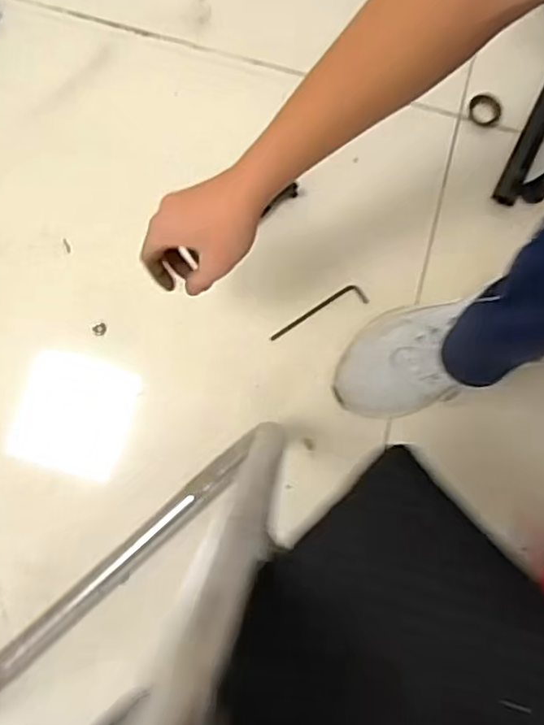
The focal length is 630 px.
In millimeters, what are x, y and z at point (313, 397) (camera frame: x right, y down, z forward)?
(48, 36, 736)

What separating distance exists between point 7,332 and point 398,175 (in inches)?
20.53

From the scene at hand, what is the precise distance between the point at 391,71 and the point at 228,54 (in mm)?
482

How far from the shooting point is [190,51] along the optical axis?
749 millimetres

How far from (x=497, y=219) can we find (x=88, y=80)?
1.794 feet

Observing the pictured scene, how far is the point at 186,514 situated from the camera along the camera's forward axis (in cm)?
68.9

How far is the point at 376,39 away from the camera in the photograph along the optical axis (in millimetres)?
336

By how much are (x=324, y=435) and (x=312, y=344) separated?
103 mm

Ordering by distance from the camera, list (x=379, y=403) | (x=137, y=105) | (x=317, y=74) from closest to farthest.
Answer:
1. (x=317, y=74)
2. (x=379, y=403)
3. (x=137, y=105)

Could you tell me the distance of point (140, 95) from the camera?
2.475 ft

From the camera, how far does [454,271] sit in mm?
773

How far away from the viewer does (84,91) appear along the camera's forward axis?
2.459ft

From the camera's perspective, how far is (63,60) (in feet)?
2.447

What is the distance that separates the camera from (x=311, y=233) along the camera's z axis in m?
0.773

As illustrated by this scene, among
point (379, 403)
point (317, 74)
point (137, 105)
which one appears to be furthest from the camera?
point (137, 105)

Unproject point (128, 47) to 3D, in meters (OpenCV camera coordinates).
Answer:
(-0.186, -0.406, 0.750)

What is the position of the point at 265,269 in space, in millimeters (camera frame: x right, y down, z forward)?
(-8, -117, 757)

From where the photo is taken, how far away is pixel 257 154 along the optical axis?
430 millimetres

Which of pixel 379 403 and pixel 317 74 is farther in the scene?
pixel 379 403

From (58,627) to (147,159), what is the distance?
20.81 inches

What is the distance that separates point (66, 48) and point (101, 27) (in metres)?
0.053
